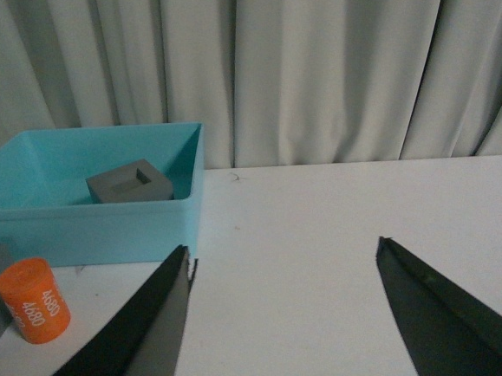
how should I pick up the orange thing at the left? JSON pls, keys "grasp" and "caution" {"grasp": "close the jaws gently on opposite sides of its curved wall", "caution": "it could roll if nudged, and there's a grey object right beside it"}
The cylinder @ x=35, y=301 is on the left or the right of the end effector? left
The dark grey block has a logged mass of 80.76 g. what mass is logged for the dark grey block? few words 80.76 g
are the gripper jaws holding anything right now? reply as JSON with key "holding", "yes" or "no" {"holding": "no"}
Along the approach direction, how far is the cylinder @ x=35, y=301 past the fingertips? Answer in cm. 14.7 centimetres
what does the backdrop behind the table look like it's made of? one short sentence It looks like pale draped fabric.
